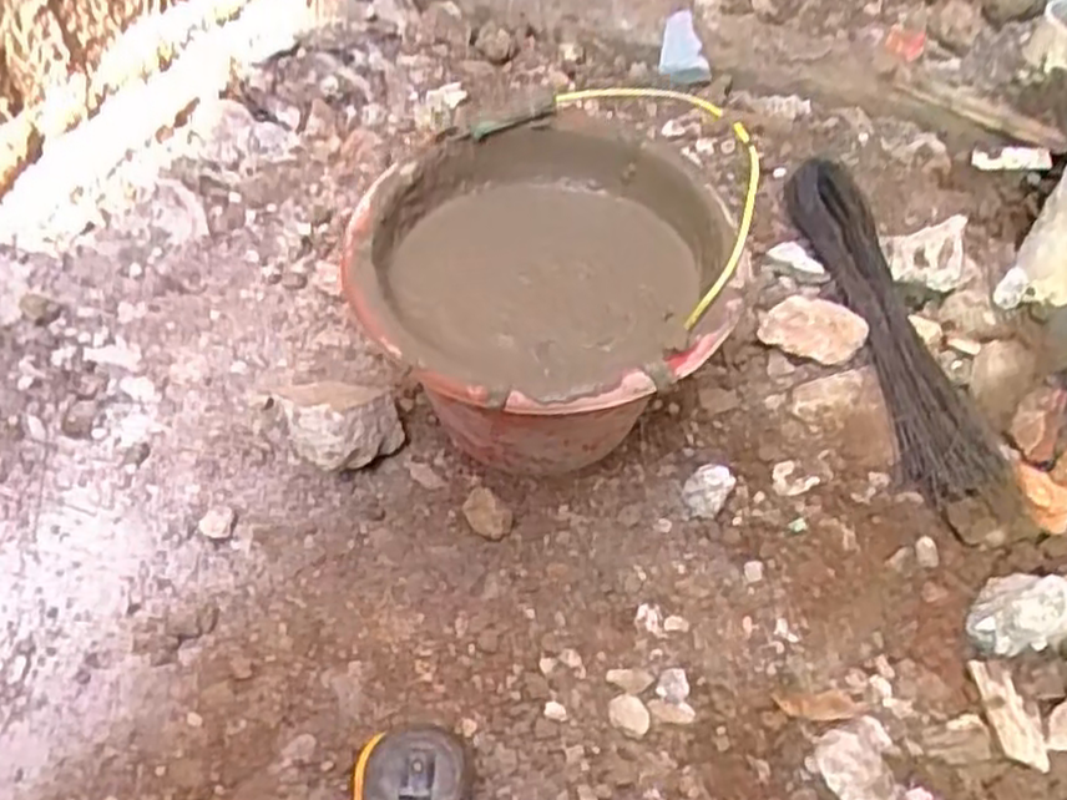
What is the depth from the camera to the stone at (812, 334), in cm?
88.8
